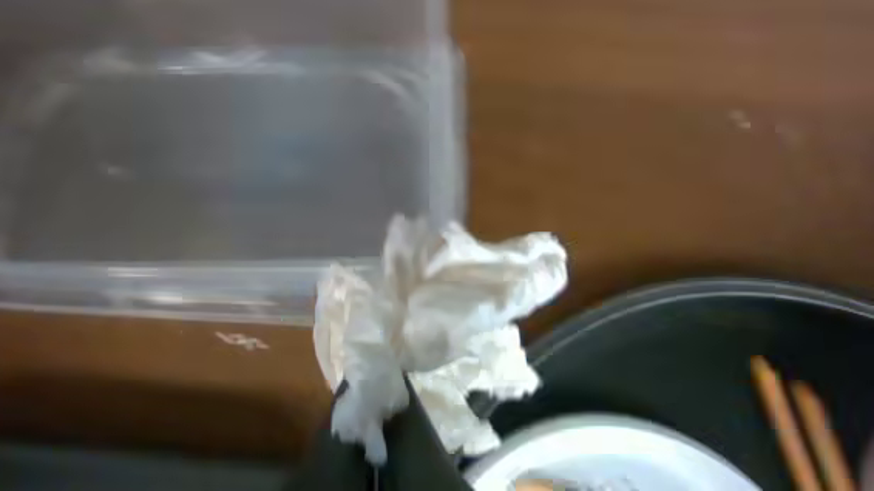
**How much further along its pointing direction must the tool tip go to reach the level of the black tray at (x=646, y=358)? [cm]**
About 14.0 cm

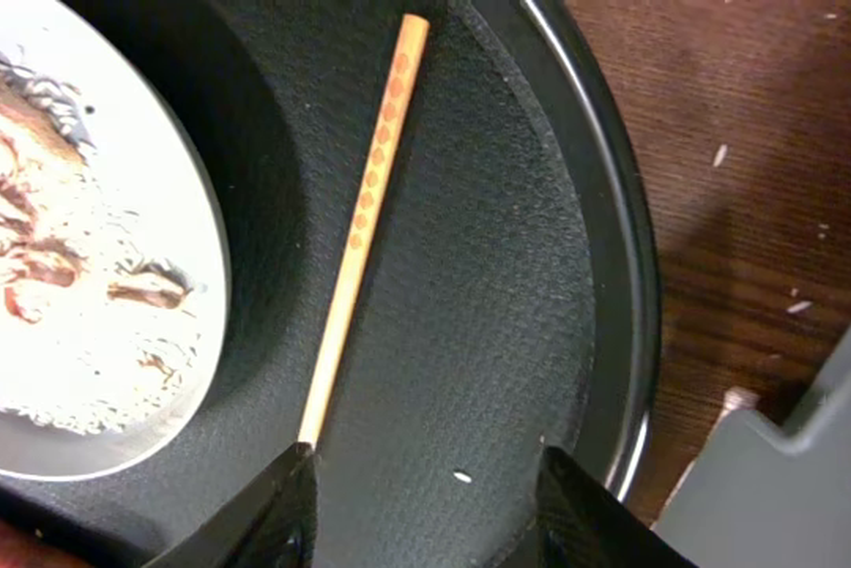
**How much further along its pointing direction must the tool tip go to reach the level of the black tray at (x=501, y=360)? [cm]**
About 8.5 cm

